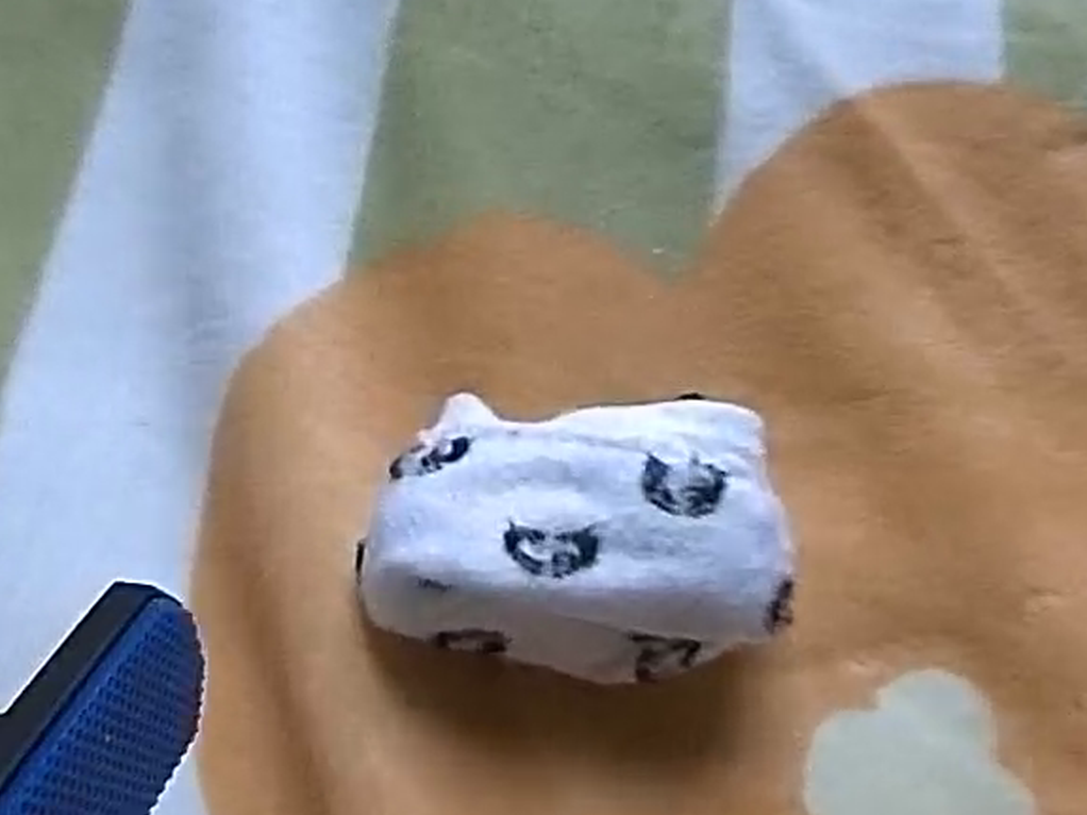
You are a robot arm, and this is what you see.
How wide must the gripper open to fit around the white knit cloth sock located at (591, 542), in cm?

approximately 4.4 centimetres

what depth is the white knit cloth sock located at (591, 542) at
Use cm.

approximately 17.3 centimetres

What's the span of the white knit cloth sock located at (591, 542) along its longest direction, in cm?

approximately 6.8 centimetres

